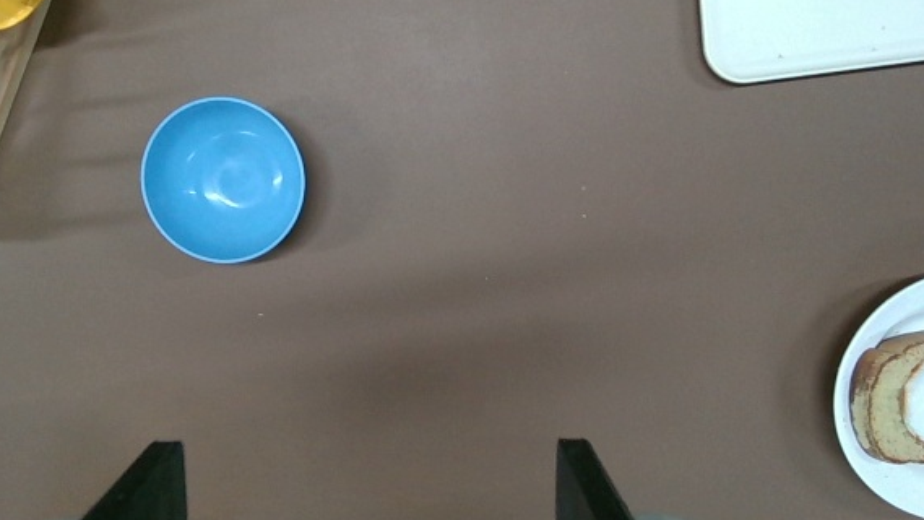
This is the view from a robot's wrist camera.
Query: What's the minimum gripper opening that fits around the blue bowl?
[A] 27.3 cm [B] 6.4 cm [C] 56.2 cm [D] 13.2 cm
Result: [D] 13.2 cm
